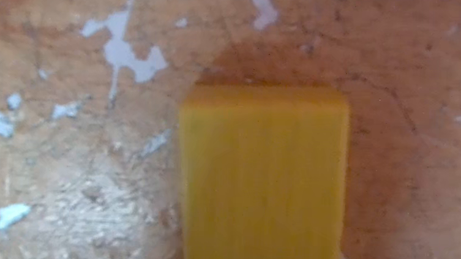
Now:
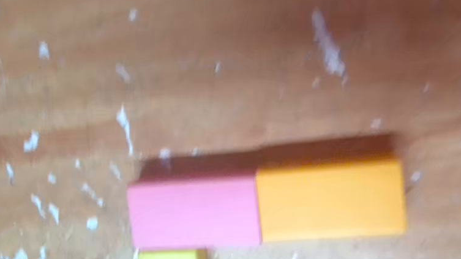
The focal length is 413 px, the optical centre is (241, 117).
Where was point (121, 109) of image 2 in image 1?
out of view
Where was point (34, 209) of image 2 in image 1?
out of view
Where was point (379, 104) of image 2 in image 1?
out of view
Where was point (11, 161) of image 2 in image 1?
out of view
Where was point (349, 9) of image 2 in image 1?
out of view
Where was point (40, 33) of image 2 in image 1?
out of view
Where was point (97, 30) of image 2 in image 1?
out of view
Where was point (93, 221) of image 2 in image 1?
out of view
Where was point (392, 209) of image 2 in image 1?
out of view
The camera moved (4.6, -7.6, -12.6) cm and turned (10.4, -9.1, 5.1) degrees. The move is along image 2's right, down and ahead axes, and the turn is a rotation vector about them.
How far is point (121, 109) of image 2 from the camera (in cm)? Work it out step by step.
In image 1: out of view, so can't triangulate
Depth by eye: about 20.6 cm
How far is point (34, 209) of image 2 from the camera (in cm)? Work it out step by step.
In image 1: out of view, so can't triangulate
Depth by eye: about 22.0 cm
